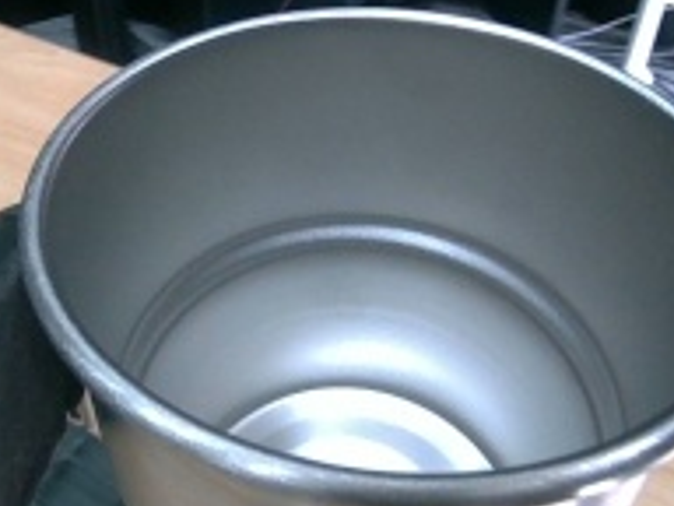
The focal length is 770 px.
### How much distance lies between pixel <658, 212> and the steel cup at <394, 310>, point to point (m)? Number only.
0.056

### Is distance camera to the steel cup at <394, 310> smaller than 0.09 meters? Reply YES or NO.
NO.

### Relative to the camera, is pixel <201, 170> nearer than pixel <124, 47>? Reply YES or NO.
YES.

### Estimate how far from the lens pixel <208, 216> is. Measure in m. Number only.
0.119

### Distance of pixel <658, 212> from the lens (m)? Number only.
0.096

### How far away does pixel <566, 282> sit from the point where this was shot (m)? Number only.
0.118

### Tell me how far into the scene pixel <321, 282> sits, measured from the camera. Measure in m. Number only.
0.139

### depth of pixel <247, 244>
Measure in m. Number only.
0.128

